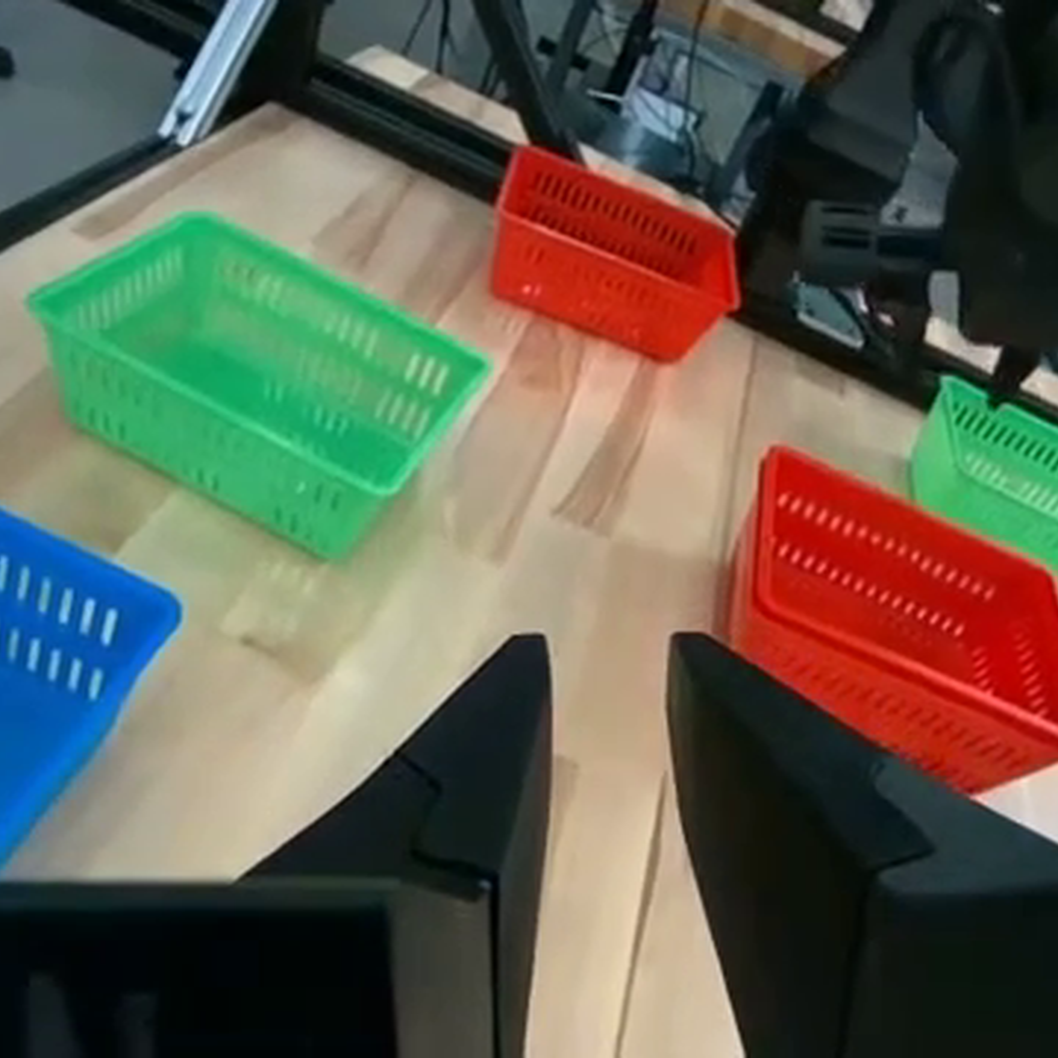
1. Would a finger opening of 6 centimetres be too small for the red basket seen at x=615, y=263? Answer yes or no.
Yes.
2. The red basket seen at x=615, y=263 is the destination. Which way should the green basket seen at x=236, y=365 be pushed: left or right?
right
